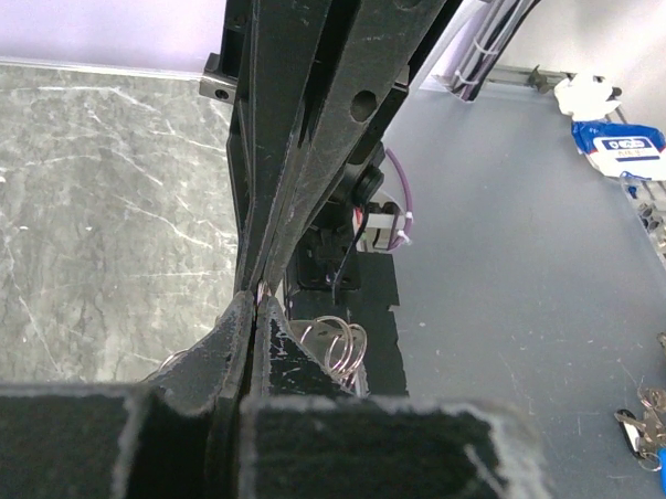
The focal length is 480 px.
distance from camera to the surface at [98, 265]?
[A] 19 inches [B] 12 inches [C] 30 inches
A

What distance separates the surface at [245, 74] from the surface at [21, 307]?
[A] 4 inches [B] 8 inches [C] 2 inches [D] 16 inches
D

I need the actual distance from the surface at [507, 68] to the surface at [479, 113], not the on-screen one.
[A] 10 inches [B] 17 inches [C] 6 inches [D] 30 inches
C

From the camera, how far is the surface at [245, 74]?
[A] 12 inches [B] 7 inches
B

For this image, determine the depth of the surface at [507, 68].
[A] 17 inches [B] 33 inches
B

